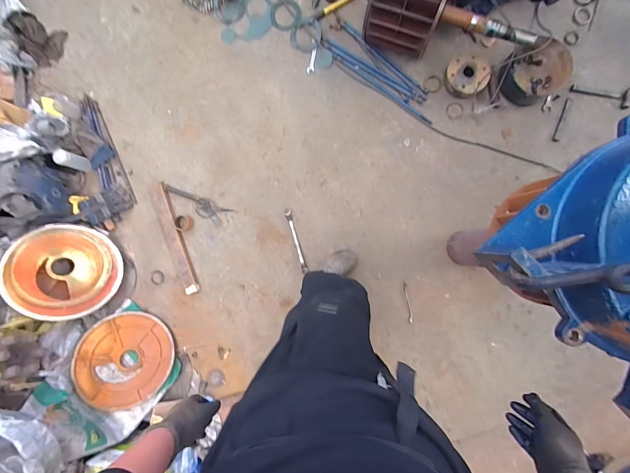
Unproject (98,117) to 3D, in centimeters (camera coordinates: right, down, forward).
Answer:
(-107.6, -59.4, 148.3)

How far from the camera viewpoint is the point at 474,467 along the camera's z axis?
4.308 feet

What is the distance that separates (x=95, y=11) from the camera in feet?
5.033

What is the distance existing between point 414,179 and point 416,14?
0.636 m

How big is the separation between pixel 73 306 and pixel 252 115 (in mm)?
1158

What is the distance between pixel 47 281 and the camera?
1236 millimetres

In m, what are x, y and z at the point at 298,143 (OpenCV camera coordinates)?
(-0.076, -0.443, 1.417)

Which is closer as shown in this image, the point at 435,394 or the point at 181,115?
the point at 435,394

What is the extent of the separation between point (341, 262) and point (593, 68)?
1389 mm

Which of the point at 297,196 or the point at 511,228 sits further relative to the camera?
the point at 297,196

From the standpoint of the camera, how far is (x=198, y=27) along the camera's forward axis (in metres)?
1.476

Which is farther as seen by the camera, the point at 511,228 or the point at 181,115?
the point at 181,115

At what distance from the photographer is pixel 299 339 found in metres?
0.534

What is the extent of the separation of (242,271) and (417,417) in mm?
1147

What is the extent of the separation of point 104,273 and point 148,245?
0.715ft

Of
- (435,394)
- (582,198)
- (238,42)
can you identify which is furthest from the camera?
(238,42)

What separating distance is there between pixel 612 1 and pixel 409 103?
3.282 ft

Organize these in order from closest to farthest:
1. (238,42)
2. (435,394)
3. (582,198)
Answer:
(582,198) < (435,394) < (238,42)

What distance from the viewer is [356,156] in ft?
4.612

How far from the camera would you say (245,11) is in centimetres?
146.7

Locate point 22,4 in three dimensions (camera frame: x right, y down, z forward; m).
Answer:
(-1.520, -1.206, 1.548)

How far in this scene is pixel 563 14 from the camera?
1377 millimetres

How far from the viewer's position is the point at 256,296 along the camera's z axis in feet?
4.605
